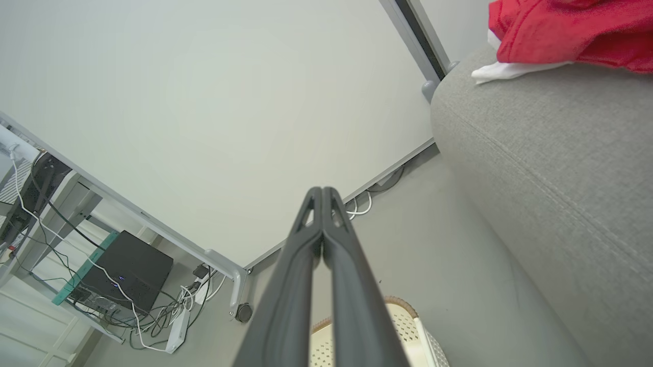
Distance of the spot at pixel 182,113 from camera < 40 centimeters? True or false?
false
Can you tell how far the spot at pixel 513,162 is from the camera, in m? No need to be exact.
0.24
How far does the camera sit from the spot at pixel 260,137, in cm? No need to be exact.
73
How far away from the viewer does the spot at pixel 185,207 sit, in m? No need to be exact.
0.85
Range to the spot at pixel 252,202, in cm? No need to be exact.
85
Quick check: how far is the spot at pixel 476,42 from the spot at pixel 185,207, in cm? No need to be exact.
100
